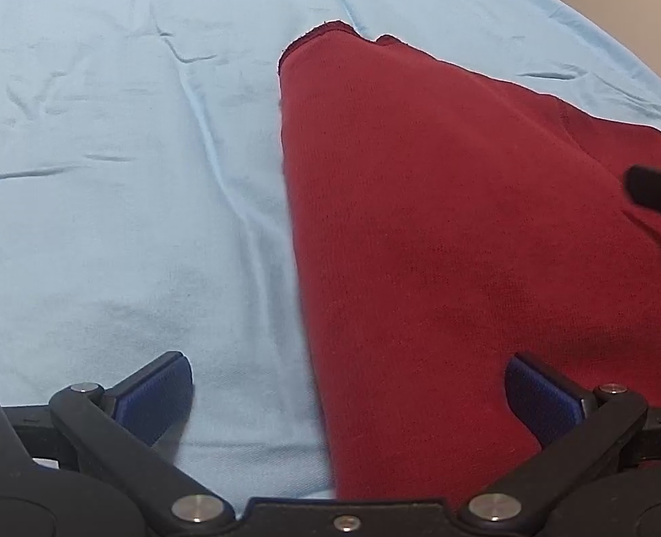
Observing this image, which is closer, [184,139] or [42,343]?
[42,343]

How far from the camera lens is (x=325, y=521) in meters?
0.06

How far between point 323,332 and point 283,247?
0.05 meters

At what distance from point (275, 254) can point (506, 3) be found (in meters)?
0.63

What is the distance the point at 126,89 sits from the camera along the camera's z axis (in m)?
0.28

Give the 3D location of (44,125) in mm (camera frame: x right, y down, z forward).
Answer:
(-161, -77, 243)

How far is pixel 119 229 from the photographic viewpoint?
193mm

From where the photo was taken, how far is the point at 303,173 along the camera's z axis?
0.21m

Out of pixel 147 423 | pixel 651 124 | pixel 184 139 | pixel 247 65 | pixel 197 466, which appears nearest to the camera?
pixel 147 423

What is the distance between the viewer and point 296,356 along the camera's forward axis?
0.17 metres

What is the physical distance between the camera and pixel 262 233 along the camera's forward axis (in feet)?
0.68

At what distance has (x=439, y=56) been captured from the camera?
41.1 centimetres

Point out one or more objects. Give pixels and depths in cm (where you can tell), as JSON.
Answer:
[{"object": "light blue bedsheet", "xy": [38, 153], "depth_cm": 22.3}, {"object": "dark red garment", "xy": [450, 214]}]

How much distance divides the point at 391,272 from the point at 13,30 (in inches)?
15.39

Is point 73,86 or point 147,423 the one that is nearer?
point 147,423

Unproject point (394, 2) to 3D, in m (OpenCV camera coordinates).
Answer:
(0.071, -0.303, 0.518)

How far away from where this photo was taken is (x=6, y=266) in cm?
16.6

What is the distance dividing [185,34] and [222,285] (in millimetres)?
270
